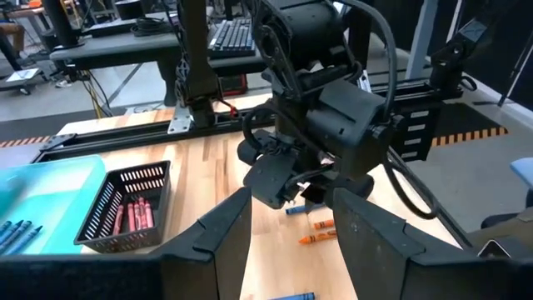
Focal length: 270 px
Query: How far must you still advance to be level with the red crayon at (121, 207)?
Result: About 11.8in.
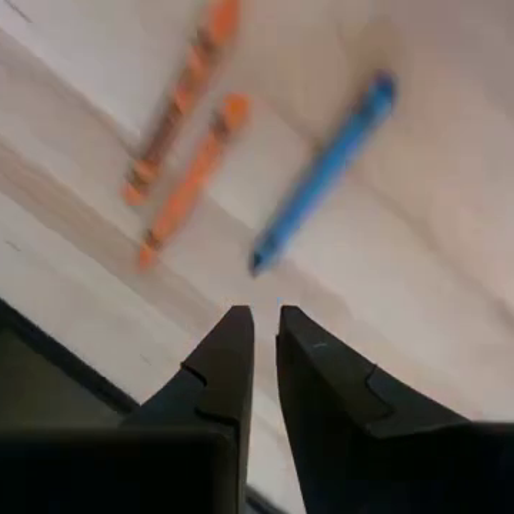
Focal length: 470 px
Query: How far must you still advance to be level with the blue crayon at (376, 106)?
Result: About 2.4in.
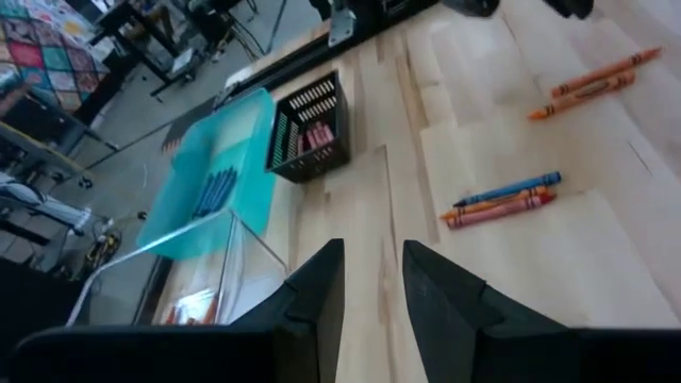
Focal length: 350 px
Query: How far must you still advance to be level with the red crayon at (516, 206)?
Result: About 6.9in.
